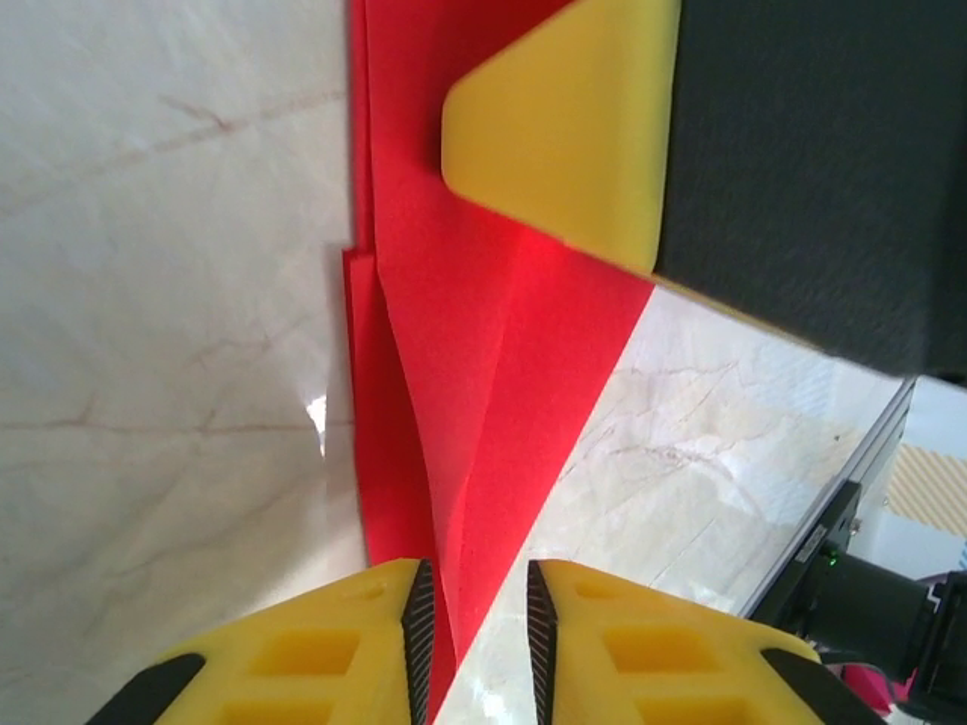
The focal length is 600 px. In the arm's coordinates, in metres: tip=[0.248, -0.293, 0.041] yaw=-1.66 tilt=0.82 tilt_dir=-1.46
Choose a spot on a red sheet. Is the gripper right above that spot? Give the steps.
Red sheet: pixel (502, 325)
Spot straight below the gripper: (384, 530)
Offset right in the picture ~ 0.029 m
Offset up in the picture ~ 0.034 m
Picture right, in the arm's axes = (cos(yaw), sin(yaw)) = (cos(-1.66), sin(-1.66)) = (-0.089, -0.996)
Picture up, in the arm's axes = (-sin(yaw), cos(yaw)) = (0.996, -0.089)
Move = offset right * picture right + offset up * picture up = 0.029 * (-0.089, -0.996) + 0.034 * (0.996, -0.089) = (0.031, -0.032) m
Goal = tip + move = (0.248, -0.293) + (0.031, -0.032) = (0.279, -0.325) m
Length of the move = sqrt(0.031**2 + (-0.032)**2) = 0.045 m
Lined up (within 0.02 m)? 0.045 >= 0.02, so no
